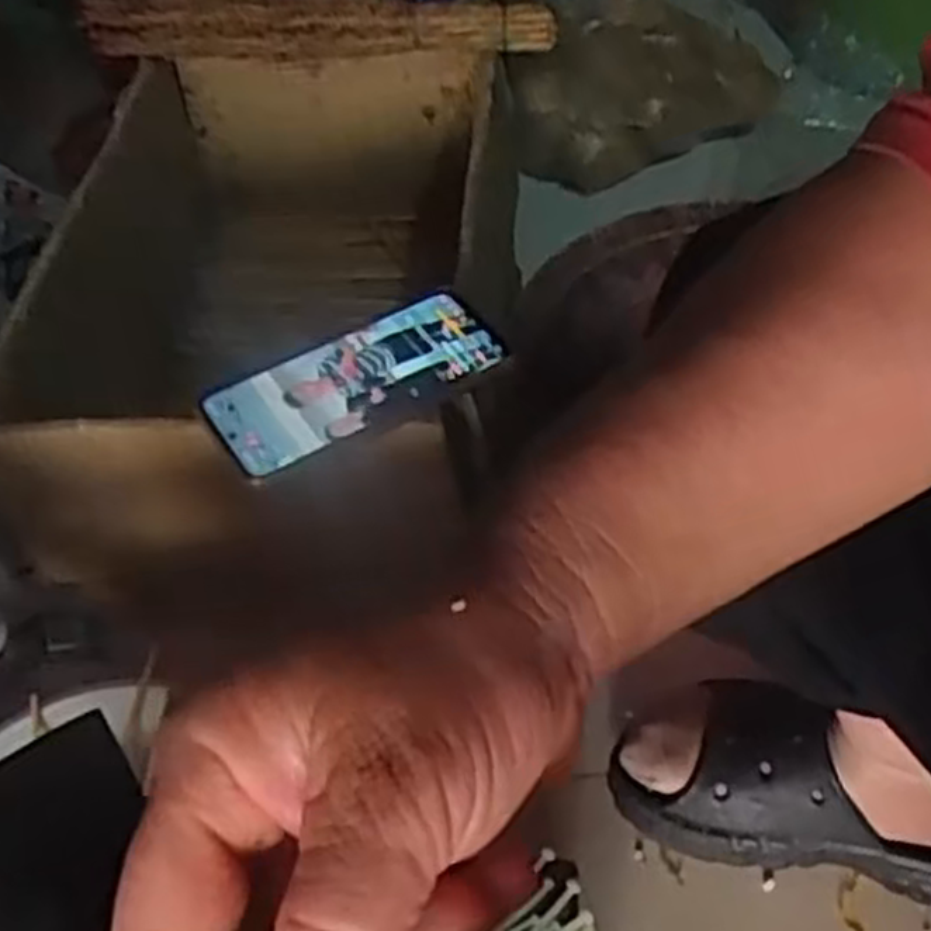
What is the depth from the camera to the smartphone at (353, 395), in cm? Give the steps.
Opposite edges: (220, 442), (486, 324)
True span across the view ≈ 16.1 cm
Apparent span = √((486 - 220)² + (442 - 324)²) = 291 px
Focal length ≈ 1110 px
Depth = focal length · true span / apparent span = 1110 · 16.1 / 291 = 61.4 cm
